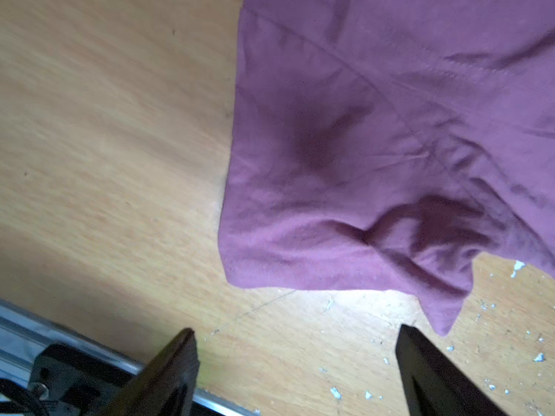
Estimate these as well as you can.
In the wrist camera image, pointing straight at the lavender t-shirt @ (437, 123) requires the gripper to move up.
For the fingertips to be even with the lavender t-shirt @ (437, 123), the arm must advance 82 mm.
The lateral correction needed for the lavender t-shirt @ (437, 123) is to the right.
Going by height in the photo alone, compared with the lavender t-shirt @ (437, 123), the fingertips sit lower.
